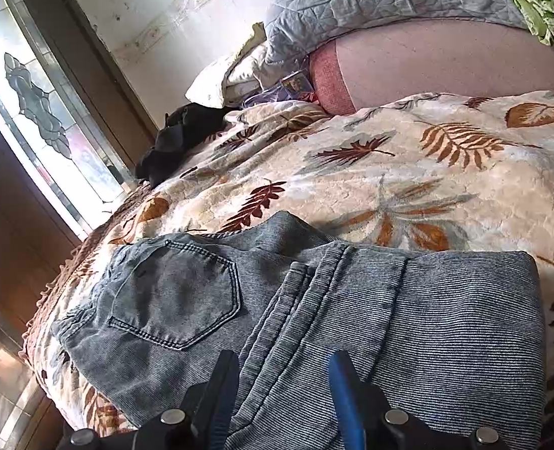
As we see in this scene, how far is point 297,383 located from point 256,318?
0.077 m

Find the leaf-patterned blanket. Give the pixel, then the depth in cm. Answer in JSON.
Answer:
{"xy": [452, 173], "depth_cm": 30.0}

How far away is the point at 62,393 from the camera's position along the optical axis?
29.5cm

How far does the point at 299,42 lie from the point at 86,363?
735mm

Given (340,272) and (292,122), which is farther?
(292,122)

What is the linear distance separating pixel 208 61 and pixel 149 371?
1167 mm

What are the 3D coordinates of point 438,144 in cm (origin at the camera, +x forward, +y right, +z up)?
(36.0, 21.0, 11.4)

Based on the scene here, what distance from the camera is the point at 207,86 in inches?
32.31

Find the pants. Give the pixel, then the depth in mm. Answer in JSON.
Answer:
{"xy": [326, 325], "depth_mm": 191}

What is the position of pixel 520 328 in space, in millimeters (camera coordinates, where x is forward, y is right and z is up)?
(117, 126, -47)

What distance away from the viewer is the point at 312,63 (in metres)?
0.681

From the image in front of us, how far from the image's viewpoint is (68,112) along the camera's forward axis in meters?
0.994

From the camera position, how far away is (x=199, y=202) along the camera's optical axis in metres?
0.485

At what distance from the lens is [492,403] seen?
0.322ft

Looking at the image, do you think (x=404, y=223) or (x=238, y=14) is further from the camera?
(x=238, y=14)

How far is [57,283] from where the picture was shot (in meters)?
0.573

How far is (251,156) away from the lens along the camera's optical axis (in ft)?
2.013

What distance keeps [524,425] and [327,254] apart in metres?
0.176

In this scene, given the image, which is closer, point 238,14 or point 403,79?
point 403,79
